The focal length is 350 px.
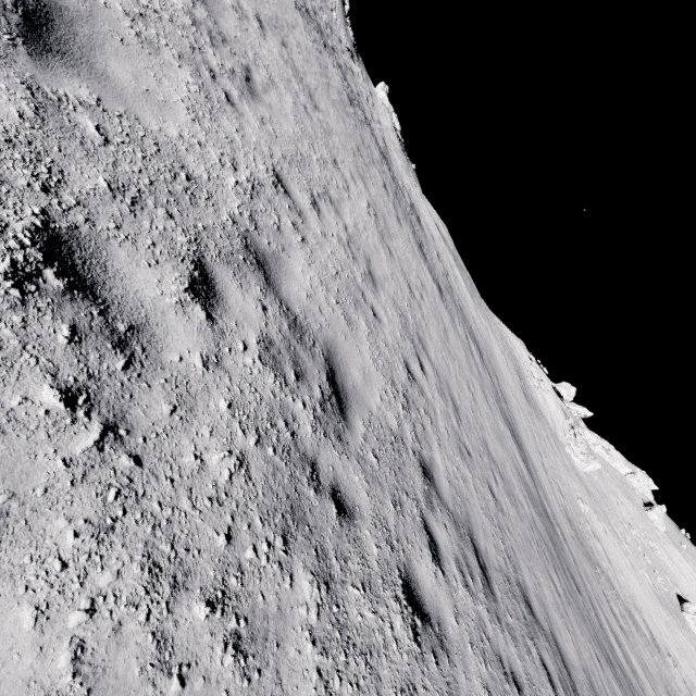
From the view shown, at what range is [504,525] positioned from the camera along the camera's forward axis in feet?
26.4

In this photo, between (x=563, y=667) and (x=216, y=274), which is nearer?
(x=216, y=274)

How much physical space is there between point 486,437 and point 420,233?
11.3m

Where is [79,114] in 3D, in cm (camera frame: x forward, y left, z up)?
(271, 209, 182)

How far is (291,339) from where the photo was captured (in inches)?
152

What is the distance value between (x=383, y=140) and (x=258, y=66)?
58.2 feet

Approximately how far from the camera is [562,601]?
32.8ft

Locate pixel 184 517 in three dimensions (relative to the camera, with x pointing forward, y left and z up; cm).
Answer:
(196, 92, -95)

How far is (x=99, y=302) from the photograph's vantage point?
2123mm

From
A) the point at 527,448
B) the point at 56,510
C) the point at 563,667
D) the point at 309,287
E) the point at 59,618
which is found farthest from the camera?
the point at 527,448

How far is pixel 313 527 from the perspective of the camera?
279cm

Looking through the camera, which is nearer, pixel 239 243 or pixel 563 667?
pixel 239 243

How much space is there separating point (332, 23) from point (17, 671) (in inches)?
1303

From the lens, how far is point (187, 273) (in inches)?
115

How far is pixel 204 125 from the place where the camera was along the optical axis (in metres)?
4.34

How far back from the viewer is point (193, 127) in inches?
161

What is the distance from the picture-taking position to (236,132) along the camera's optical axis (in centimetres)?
500

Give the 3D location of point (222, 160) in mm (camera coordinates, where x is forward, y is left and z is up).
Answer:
(4328, 1562, 2333)

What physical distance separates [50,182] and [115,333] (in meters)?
1.09

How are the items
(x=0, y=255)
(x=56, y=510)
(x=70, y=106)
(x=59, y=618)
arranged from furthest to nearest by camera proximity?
(x=70, y=106) → (x=0, y=255) → (x=56, y=510) → (x=59, y=618)

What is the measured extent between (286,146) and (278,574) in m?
6.82

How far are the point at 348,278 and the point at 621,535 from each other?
5257 centimetres

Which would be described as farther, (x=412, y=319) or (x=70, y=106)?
(x=412, y=319)
